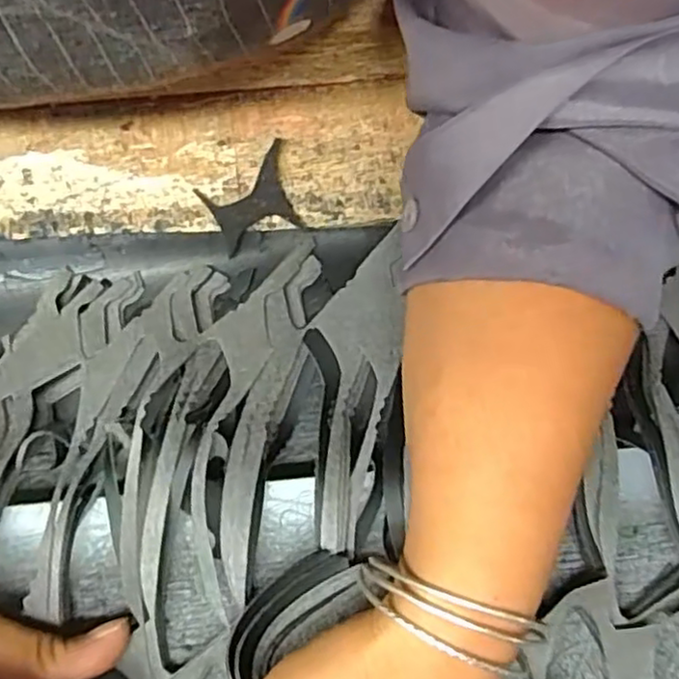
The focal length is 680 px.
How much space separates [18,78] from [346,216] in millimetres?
158

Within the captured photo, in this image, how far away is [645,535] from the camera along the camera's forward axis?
0.282m

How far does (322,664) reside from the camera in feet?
0.699

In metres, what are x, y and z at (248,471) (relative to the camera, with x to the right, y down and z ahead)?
(-0.038, 0.055, 0.281)

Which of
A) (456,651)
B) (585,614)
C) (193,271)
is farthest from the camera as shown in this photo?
(193,271)

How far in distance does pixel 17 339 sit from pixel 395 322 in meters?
0.182

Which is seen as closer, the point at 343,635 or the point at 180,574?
the point at 343,635

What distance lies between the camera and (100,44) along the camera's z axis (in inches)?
8.96

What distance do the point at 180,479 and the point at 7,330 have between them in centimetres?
13.1

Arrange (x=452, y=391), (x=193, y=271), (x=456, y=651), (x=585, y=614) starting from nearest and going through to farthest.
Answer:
(x=456, y=651), (x=452, y=391), (x=585, y=614), (x=193, y=271)

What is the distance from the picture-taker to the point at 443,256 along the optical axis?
0.777ft

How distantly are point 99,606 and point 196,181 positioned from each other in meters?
0.200

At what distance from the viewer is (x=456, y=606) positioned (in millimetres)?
205

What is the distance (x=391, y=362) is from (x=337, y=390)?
28 millimetres

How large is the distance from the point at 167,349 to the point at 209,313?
0.030 m

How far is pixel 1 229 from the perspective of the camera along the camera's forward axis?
0.336 meters

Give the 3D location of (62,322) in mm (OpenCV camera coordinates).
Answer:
(-134, -8, 329)

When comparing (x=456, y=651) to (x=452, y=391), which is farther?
(x=452, y=391)

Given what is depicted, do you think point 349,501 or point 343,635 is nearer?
point 343,635

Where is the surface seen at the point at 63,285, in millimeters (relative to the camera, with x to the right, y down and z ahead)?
(-137, -27, 338)

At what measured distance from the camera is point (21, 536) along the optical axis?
28.1 cm

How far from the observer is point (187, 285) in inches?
13.14

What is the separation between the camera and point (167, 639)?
27.3 centimetres
